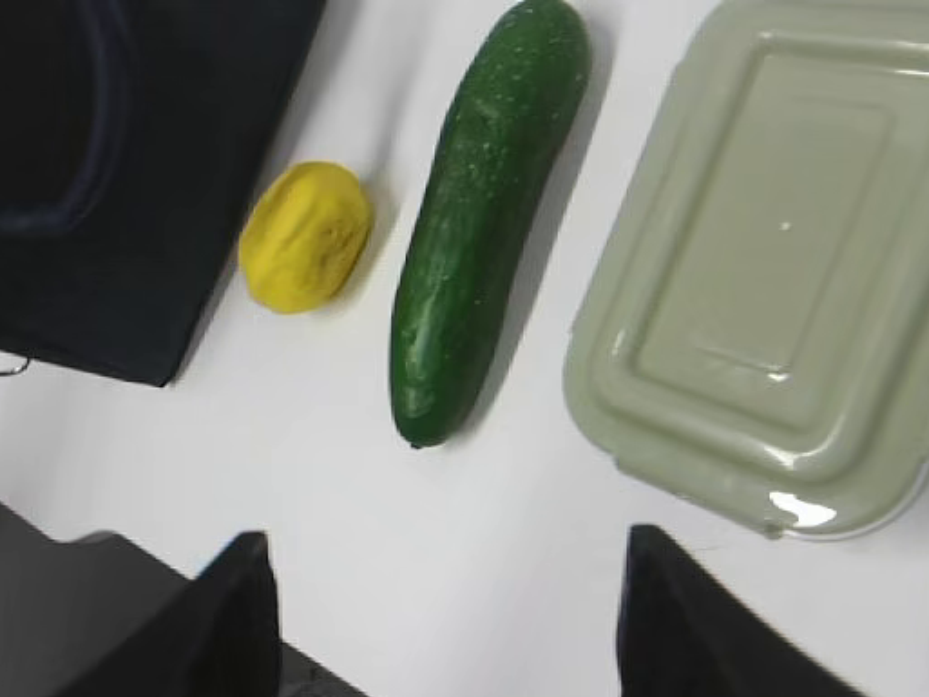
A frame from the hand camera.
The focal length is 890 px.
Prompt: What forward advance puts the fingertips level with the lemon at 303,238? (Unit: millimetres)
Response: about 271 mm

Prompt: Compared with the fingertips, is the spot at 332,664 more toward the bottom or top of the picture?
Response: bottom

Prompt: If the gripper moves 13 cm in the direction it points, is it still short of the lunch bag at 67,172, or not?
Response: yes

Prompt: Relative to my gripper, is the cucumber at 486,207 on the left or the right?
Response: right

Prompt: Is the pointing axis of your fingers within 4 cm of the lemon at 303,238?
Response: no

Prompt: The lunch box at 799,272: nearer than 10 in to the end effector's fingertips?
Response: yes

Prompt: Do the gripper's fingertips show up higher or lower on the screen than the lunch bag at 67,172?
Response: lower

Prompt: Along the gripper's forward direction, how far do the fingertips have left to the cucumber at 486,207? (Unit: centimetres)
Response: about 22.5 cm

